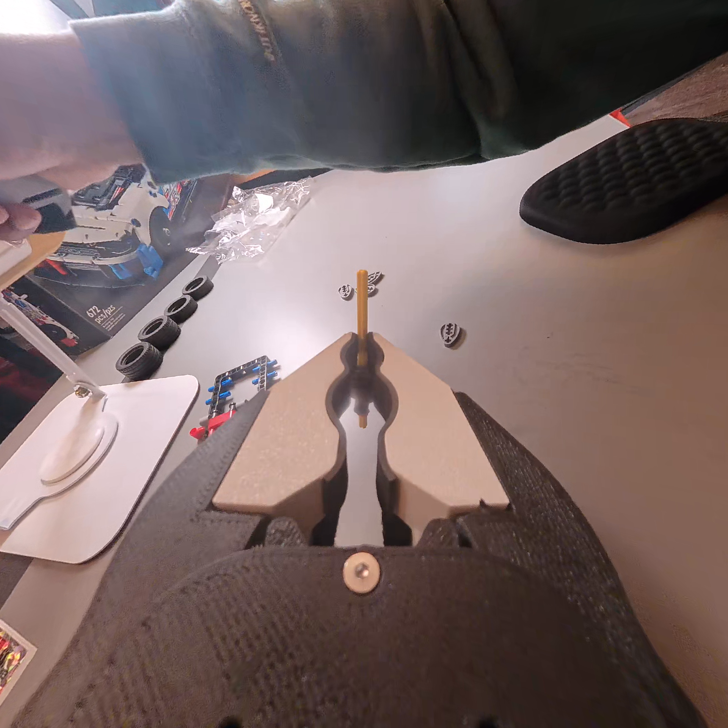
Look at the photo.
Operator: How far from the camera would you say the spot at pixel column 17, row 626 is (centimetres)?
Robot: 20.5 cm
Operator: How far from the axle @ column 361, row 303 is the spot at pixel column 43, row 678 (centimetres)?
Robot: 28.6 cm
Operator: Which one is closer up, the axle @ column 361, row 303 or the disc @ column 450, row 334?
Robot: the axle
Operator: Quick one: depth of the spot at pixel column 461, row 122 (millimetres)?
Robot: 222 mm
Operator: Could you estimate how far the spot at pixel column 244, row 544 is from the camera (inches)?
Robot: 2.3 in
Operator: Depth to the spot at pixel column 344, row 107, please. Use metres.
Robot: 0.196 m
